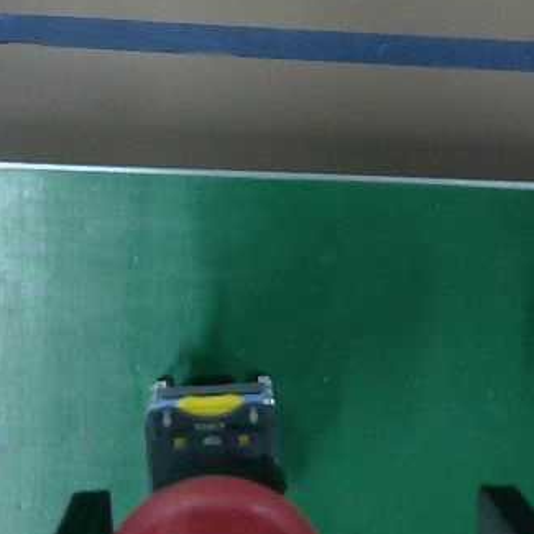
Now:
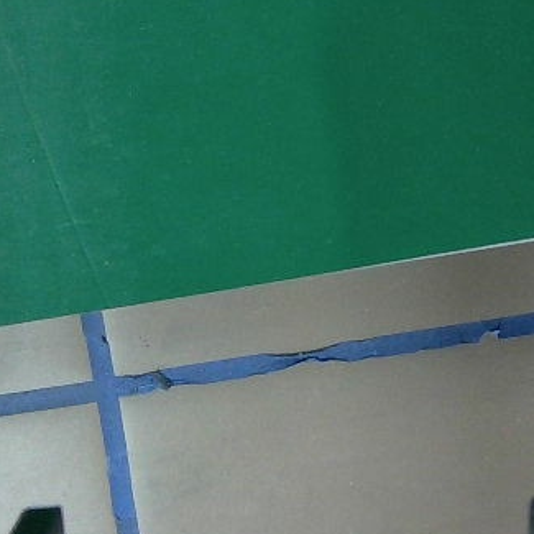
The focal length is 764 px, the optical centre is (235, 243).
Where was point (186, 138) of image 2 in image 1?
out of view
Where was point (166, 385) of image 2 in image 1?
out of view
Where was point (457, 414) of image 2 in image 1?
out of view
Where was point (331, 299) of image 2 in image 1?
out of view
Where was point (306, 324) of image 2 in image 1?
out of view
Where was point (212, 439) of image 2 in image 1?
out of view
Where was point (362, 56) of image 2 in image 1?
out of view
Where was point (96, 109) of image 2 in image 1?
out of view
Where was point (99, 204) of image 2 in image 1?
out of view
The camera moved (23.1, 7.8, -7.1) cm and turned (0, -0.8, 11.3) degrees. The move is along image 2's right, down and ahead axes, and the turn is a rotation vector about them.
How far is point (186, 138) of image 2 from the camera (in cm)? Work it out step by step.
Same point in image 1: out of view, so can't triangulate
Estimated depth ≈ 27.3 cm
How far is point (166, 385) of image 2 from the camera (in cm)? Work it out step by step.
Same point in image 1: out of view, so can't triangulate
Estimated depth ≈ 35.1 cm
